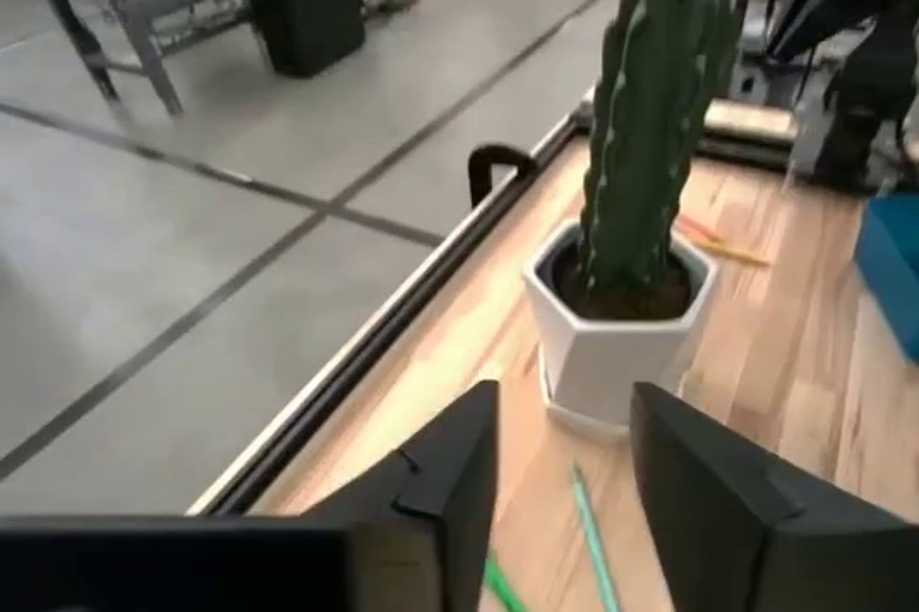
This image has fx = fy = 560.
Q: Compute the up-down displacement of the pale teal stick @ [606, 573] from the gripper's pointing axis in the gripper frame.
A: 25.1 cm down
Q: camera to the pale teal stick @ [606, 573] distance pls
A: 39.2 cm
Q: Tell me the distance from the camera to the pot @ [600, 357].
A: 39.0 cm
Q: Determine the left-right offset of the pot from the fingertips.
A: 4.3 cm right
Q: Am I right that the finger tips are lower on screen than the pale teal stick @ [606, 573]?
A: no
